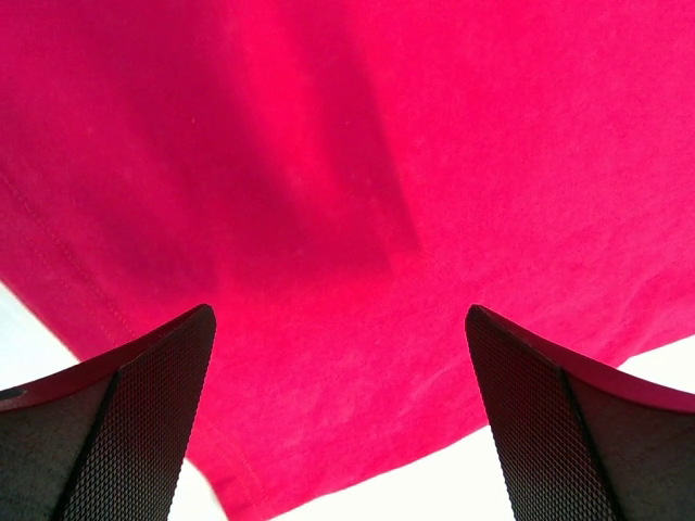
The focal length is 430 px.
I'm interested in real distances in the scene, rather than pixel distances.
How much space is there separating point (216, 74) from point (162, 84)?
16 mm

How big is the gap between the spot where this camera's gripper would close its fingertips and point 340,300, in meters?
0.028

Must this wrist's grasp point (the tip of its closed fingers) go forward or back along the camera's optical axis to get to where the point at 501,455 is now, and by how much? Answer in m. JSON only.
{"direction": "back", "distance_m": 0.031}

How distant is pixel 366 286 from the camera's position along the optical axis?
177 millimetres

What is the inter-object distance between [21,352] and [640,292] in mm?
277

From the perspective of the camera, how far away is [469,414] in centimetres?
22.4

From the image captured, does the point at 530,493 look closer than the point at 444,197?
Yes

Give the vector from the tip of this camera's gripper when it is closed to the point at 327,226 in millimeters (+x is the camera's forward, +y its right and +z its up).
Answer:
(11, -5, 32)

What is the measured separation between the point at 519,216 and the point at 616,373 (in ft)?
0.334

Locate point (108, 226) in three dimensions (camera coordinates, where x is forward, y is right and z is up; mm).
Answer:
(142, -81, 12)

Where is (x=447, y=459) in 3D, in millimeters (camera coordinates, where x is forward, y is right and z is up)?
(248, 58, -115)

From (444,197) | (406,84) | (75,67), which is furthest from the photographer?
(444,197)

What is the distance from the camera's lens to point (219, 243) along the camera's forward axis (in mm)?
153

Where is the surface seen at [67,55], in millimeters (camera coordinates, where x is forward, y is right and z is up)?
(118, -78, 58)

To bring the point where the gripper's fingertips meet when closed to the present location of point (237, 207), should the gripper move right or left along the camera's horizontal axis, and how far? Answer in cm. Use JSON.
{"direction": "left", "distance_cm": 3.5}

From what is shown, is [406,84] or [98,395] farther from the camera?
[406,84]

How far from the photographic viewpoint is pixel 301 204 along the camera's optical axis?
0.154 metres

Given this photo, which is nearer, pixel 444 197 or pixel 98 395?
pixel 98 395

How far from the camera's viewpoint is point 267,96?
135 millimetres

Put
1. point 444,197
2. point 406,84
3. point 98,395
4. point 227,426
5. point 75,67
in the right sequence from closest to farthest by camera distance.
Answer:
point 98,395
point 75,67
point 406,84
point 444,197
point 227,426

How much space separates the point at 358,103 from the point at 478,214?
0.067 m

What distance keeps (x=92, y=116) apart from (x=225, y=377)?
0.110m

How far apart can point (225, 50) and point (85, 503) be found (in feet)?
0.388

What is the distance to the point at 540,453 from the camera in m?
0.095

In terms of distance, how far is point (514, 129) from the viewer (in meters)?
0.160

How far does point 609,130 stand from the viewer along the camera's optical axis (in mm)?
169

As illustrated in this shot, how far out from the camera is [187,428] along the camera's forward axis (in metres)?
0.121
